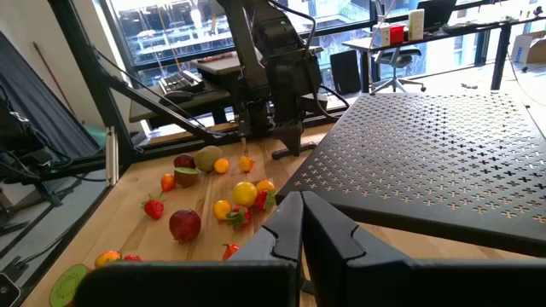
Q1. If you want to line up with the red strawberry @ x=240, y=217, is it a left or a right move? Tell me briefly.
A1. Should be left.

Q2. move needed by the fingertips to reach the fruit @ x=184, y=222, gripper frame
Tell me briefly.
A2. 0.151 meters to the left, 0.180 meters down and 0.249 meters forward, gripper frame.

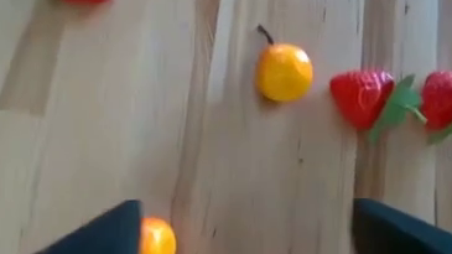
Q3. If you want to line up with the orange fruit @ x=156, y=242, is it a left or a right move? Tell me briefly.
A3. Should be left.

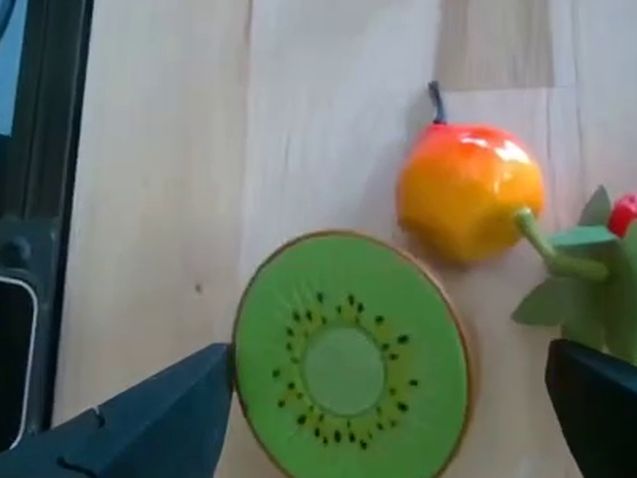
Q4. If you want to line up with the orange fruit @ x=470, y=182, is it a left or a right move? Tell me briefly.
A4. Should be right.

